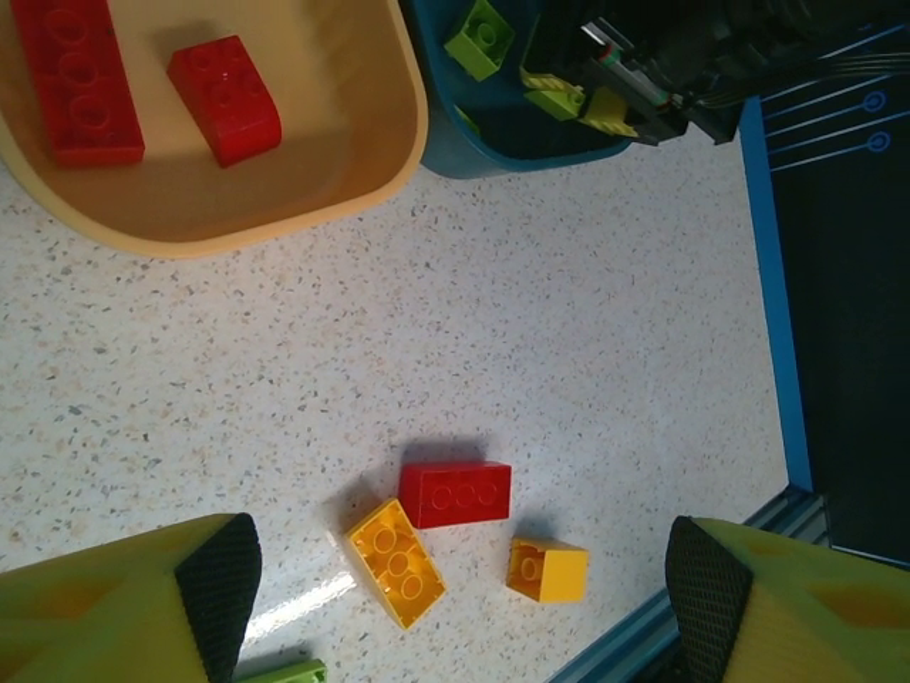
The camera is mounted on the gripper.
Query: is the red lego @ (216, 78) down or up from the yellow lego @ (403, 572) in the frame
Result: up
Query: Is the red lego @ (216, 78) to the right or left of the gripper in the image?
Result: left
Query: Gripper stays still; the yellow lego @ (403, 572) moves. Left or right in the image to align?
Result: right
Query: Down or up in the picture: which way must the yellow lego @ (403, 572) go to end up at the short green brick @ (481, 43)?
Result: up
